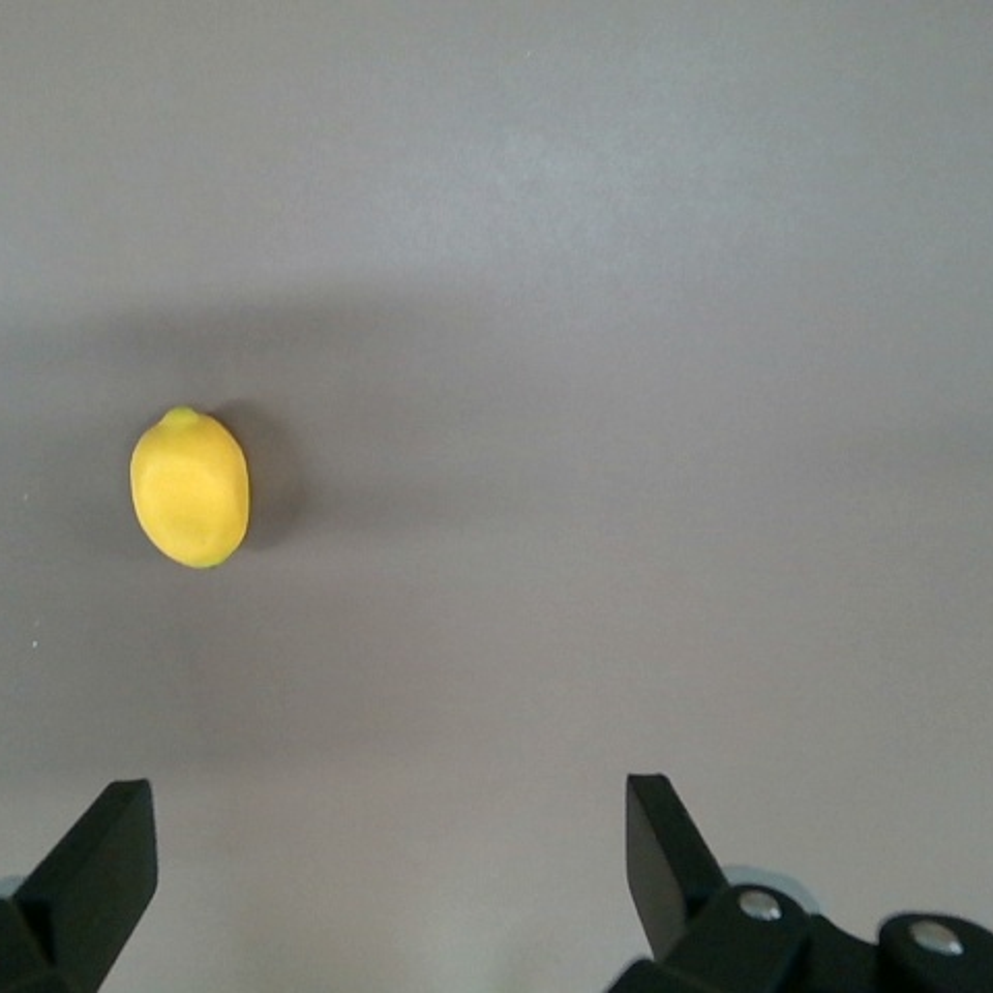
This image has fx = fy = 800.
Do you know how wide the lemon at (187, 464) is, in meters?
About 0.060 meters
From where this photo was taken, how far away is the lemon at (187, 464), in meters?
About 0.421 meters
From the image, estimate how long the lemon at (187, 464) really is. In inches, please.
About 3.3 inches
